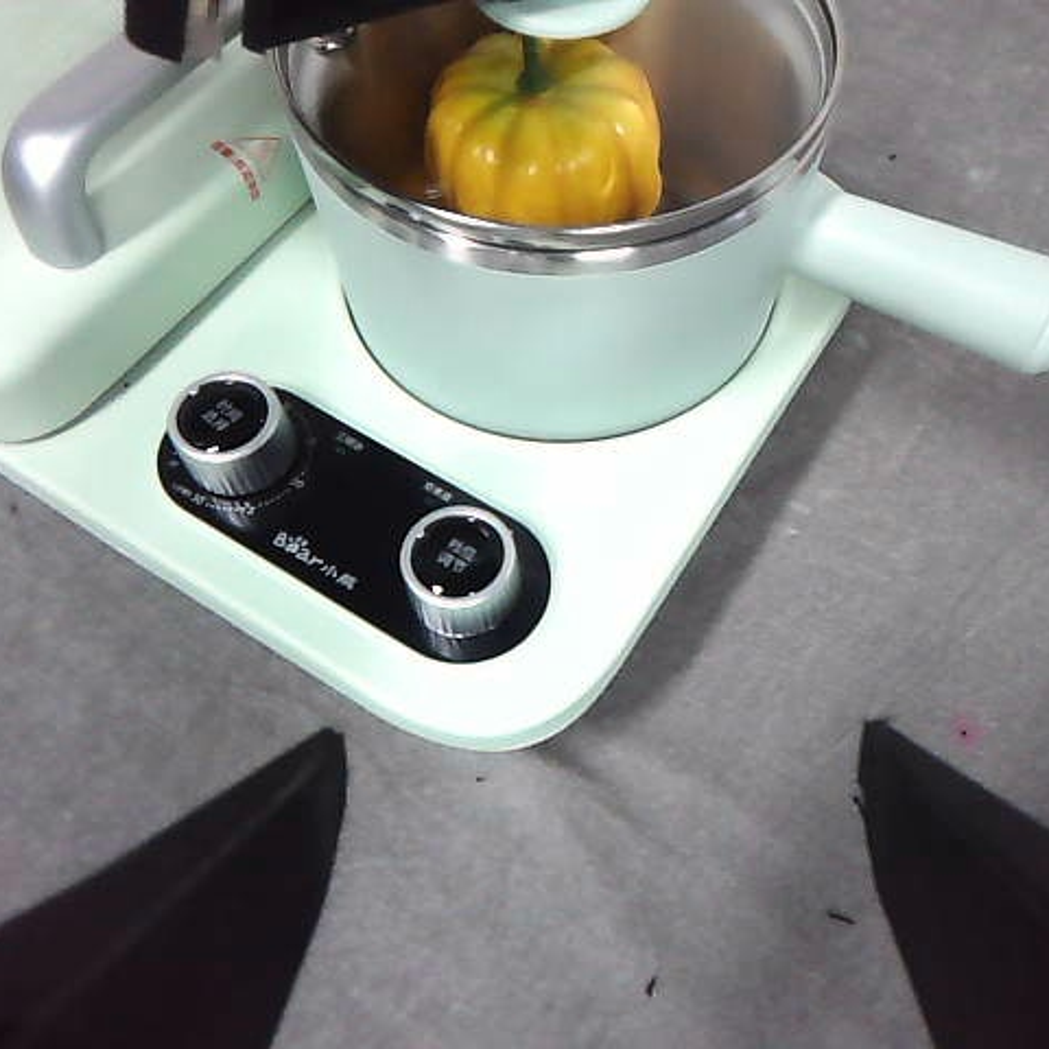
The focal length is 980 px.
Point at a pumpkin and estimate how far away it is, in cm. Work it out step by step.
Position in the image: (540, 127)
Edge pixels: (426, 124), (662, 137)
Apparent size = √((662 - 426)² + (137 - 124)²) = 236 px
Real size ≈ 7.8 cm
Distance = focal length · real size / apparent size = 980 · 7.8 / 236 = 32.4 cm
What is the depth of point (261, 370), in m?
0.33
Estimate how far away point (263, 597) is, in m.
0.29
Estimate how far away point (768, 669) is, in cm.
34.4
